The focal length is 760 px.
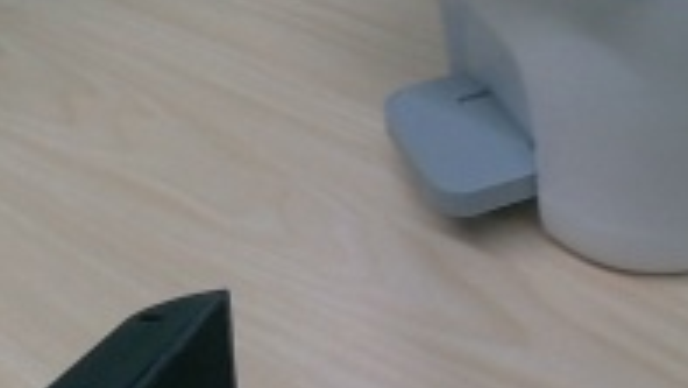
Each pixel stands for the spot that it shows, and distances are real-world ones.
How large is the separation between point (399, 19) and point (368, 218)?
14.5cm

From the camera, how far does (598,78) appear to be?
0.194 meters

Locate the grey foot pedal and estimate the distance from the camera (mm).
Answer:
[462, 148], 256 mm

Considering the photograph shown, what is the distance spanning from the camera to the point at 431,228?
0.899ft

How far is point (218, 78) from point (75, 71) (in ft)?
0.255

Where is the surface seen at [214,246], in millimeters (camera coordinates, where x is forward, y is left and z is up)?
(289, 46, -20)

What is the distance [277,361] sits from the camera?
0.793 ft

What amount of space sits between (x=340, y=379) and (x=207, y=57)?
8.35 inches

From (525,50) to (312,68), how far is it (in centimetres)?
17.0

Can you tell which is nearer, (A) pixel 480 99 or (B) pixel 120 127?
(A) pixel 480 99

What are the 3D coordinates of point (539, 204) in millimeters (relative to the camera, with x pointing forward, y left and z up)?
(252, -66, -3)

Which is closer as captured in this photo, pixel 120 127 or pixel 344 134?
pixel 344 134

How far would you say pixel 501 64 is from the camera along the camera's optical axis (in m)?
0.249

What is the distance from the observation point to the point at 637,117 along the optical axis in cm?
19.7

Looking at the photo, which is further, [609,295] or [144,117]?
[144,117]

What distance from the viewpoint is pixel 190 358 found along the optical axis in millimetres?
86

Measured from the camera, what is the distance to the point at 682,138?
19.8cm

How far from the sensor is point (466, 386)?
22.0 centimetres
